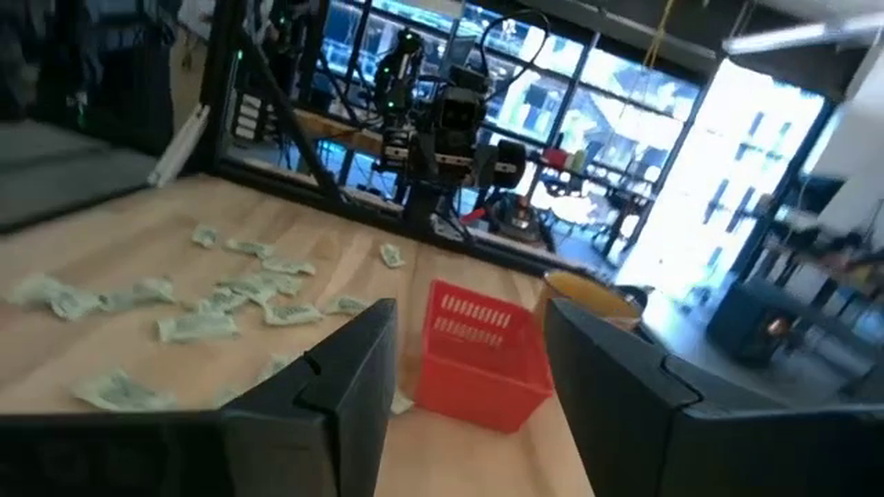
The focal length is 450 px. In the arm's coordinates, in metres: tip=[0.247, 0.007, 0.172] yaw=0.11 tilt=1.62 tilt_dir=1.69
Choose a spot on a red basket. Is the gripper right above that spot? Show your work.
Red basket: at (486, 381)
Spot straight below the gripper: below the image
Offset right in the image ≈ 0.065 m
Offset up in the image ≈ 0.200 m
Image right, in the arm's axes = (cos(yaw), sin(yaw)) = (cos(0.11), sin(0.11)) = (0.994, 0.110)
Image up, in the arm's axes = (-sin(yaw), cos(yaw)) = (-0.110, 0.994)
Move = offset right × image right + offset up × image up = 0.065 × (0.994, 0.110) + 0.200 × (-0.110, 0.994) = (0.043, 0.206) m
Target = tip + move = (0.247, 0.007) + (0.043, 0.206) = (0.290, 0.213) m
Length of the move = √(0.043² + 0.206²) = 0.210 m
Lined up (within 0.02 m)? 0.210 ≥ 0.02, so no
